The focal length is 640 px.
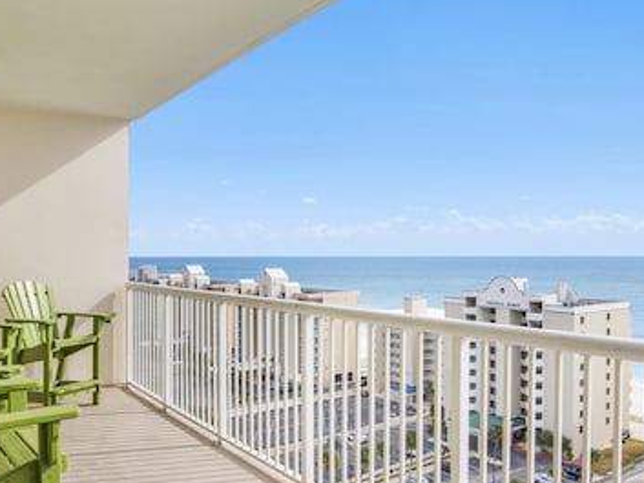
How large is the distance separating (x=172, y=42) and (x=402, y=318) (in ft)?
8.04

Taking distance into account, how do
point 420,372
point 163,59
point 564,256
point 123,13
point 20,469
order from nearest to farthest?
point 20,469, point 420,372, point 123,13, point 163,59, point 564,256

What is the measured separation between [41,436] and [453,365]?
4.43 ft

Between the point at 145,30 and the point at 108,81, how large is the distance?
1198 mm

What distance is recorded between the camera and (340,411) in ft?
10.3

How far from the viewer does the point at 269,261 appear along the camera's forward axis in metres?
36.0

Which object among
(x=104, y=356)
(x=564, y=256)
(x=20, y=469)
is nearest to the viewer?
(x=20, y=469)

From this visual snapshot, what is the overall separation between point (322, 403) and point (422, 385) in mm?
810

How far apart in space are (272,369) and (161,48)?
6.98 ft

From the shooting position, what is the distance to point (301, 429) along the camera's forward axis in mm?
3175

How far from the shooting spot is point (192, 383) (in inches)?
180

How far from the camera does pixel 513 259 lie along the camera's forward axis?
30216 millimetres

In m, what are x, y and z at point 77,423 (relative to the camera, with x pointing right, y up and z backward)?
(-1.72, -1.30, -4.62)

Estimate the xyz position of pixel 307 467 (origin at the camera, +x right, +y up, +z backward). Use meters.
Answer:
(-0.07, -1.10, -3.10)

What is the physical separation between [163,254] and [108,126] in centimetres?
2624

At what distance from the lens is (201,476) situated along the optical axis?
11.3 ft

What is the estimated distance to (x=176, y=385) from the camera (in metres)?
4.88

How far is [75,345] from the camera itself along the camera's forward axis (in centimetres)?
511

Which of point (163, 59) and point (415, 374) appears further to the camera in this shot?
point (163, 59)

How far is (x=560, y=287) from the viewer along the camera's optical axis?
8.17 ft

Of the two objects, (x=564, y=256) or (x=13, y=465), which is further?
(x=564, y=256)

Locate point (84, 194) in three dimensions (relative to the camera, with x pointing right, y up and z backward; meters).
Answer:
(-2.15, 0.43, -5.99)

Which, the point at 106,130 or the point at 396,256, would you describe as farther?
the point at 396,256
